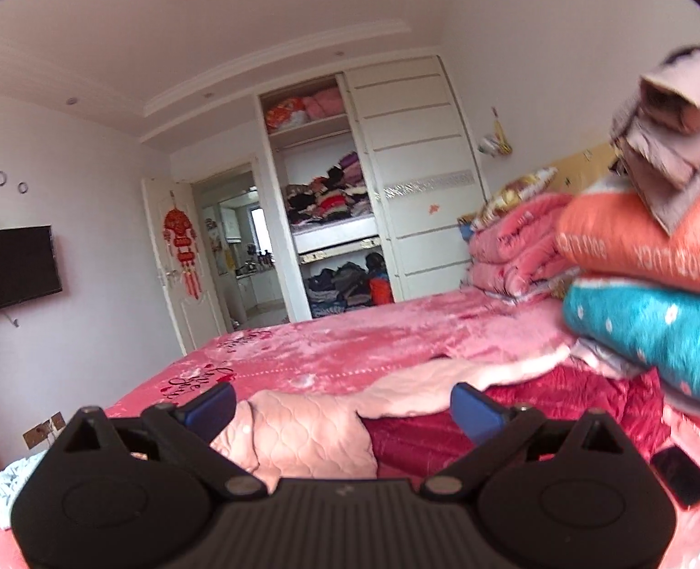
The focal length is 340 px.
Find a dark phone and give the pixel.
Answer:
(682, 477)

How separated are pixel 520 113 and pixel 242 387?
5.906 feet

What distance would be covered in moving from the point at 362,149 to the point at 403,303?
4.580 ft

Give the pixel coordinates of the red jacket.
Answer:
(529, 397)

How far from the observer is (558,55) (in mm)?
944

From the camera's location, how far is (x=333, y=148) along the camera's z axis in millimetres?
2769

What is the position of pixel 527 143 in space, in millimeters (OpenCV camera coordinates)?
(944, -765, 1536)

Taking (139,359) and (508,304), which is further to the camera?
(139,359)

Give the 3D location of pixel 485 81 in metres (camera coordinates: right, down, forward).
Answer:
(0.841, -1.282, 1.735)

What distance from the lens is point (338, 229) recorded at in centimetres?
258.3

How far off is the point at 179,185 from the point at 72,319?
1740 mm

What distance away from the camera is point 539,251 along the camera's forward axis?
1045 millimetres

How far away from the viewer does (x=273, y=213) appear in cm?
291.6

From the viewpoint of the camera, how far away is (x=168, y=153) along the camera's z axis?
9.533ft

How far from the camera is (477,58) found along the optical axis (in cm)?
167.5

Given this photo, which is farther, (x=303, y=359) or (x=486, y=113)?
(x=486, y=113)

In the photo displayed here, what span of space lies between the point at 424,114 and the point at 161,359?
2717mm

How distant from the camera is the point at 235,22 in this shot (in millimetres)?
1602

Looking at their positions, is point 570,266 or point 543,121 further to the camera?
point 543,121
